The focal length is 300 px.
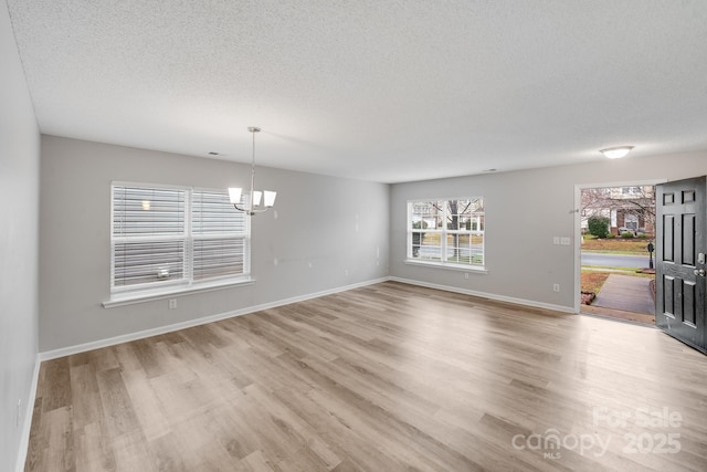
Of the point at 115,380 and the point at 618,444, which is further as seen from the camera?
the point at 115,380

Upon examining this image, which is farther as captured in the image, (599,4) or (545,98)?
(545,98)

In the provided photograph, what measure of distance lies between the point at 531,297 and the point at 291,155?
4738 mm

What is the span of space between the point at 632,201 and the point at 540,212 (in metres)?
5.18

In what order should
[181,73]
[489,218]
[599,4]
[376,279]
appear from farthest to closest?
[376,279] > [489,218] > [181,73] > [599,4]

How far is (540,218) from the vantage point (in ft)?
17.0

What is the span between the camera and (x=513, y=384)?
8.94 ft

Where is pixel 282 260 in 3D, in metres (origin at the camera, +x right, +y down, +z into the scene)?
(-1.28, 0.44, 5.38)

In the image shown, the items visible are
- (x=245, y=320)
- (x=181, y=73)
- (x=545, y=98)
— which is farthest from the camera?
(x=245, y=320)

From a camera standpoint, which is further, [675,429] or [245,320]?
[245,320]

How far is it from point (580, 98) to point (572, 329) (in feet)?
10.4

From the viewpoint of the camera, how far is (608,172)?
14.9ft

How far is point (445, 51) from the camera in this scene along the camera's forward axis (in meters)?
1.71

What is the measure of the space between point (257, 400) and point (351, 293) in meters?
3.80

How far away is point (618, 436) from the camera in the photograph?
2064 millimetres

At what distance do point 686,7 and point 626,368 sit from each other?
3.15 meters

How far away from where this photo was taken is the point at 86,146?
3484 mm

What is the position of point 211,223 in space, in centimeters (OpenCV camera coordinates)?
(-218, -19, 461)

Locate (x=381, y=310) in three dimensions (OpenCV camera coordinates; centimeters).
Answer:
(48, 125, 507)

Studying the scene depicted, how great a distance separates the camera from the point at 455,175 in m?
6.04

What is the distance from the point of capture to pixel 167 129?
312cm

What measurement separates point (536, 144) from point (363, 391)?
11.3ft

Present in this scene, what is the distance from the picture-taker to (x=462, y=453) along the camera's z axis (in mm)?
1916
